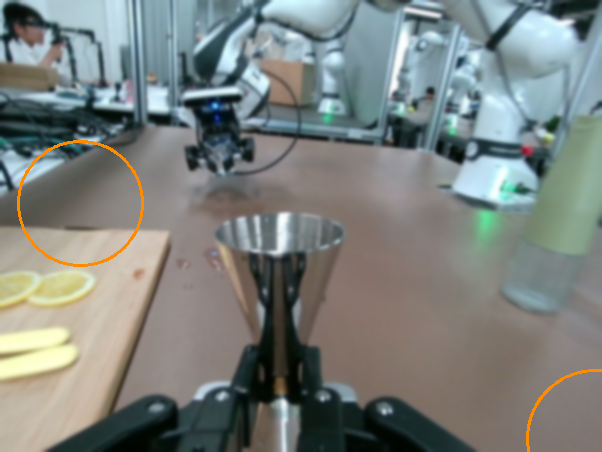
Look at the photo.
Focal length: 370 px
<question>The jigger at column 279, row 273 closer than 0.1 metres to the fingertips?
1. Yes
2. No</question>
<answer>1. Yes</answer>
